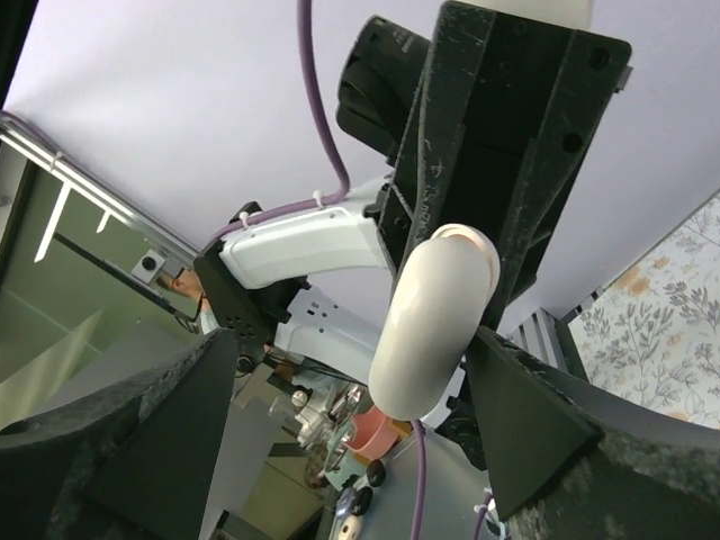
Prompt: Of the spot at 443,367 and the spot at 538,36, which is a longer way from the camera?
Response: The spot at 538,36

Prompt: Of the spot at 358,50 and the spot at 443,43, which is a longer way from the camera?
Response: The spot at 358,50

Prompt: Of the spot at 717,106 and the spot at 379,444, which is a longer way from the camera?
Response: The spot at 379,444

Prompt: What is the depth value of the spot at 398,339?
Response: 13cm

